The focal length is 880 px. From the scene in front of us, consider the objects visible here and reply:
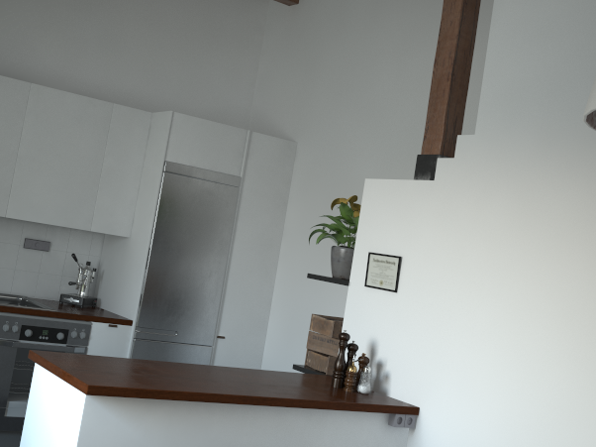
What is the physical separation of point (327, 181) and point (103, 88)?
1.82m

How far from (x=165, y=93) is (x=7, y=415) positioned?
268 cm

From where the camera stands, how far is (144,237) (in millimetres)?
5973

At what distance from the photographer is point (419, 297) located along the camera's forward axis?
14.3 feet

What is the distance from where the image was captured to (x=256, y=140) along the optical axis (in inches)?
251

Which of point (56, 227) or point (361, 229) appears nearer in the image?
point (361, 229)

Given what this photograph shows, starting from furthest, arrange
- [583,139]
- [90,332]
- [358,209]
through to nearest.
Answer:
[90,332] → [358,209] → [583,139]

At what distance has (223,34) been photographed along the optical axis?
7.00m

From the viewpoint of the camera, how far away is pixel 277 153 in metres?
6.48

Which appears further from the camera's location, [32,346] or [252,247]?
[252,247]

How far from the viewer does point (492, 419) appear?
3884 millimetres

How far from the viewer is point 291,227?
6473mm

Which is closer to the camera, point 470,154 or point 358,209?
point 470,154

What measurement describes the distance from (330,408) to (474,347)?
703 mm

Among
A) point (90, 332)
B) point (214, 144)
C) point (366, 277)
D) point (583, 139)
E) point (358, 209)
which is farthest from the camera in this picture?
point (214, 144)

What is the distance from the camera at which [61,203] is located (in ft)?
19.2

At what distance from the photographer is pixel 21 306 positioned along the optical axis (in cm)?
552

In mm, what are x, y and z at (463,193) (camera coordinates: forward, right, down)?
(4211, 782, -143)

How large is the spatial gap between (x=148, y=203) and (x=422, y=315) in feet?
7.94

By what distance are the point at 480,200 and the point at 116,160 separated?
289 cm

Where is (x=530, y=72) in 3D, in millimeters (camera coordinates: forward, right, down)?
(3987, 1041, -678)

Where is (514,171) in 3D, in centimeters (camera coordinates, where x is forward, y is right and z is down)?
(398, 96, -23)

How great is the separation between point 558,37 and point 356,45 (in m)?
2.43
